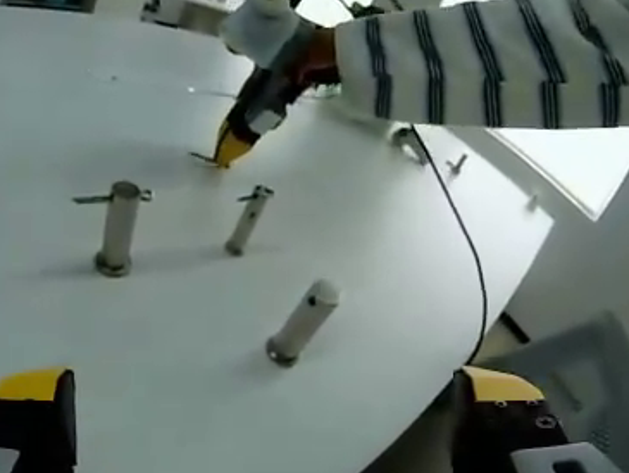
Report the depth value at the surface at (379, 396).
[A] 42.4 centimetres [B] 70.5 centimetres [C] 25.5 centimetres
C
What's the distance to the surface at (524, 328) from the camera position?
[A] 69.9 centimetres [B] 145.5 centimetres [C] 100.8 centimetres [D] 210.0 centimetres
D
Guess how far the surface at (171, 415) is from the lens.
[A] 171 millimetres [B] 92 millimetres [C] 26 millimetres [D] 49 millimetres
A
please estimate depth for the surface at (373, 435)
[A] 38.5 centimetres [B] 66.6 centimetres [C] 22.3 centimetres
C
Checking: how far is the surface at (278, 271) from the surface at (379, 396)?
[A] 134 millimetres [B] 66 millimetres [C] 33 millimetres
A
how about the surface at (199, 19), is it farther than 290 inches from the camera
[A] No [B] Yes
A
